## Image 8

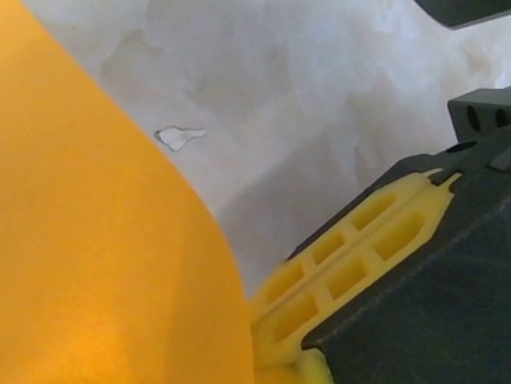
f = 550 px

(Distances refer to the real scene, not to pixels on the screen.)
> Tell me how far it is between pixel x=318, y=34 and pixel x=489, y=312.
Around 13.9 cm, point to point.
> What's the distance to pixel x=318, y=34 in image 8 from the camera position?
Close to 19.8 cm.
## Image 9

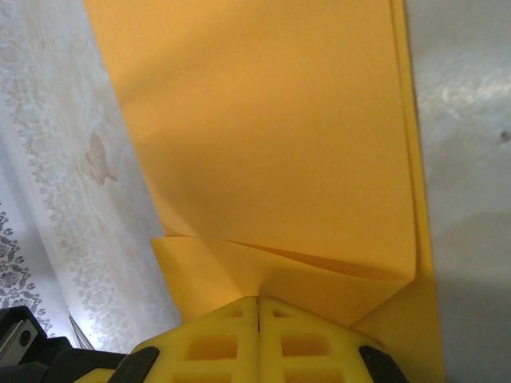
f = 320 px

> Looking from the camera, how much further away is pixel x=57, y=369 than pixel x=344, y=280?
Estimated 3.8 cm.
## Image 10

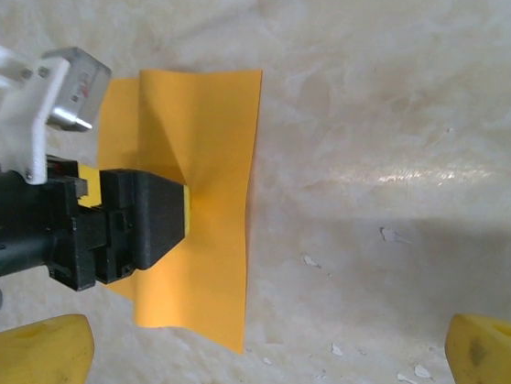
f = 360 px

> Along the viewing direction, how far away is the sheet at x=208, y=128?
I'd estimate 25.8 cm.
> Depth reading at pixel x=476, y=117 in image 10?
It's about 16.1 cm away.
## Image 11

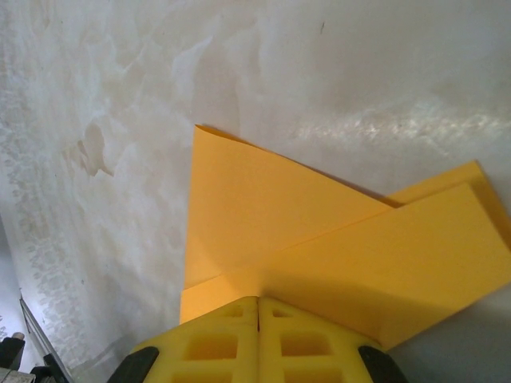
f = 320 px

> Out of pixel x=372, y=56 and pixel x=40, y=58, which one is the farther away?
It would be pixel x=40, y=58.
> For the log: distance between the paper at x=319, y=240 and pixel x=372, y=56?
Just about 4.0 cm.
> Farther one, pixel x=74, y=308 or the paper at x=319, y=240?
Pixel x=74, y=308 sits farther back.
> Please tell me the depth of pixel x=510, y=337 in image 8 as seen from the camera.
8.0 cm, roughly.
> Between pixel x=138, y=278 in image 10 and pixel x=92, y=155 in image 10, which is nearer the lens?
Pixel x=138, y=278 in image 10 is closer.
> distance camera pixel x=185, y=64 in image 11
Roughly 9.5 cm from the viewpoint.
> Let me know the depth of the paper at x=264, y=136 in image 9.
Around 7.1 cm.
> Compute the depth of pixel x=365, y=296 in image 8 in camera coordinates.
Roughly 8.4 cm.
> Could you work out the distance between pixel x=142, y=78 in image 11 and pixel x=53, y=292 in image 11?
It's about 33.1 cm.
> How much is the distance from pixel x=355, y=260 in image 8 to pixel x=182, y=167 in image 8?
About 6.9 cm, straight-line.
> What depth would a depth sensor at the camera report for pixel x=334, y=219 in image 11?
I'd estimate 6.9 cm.
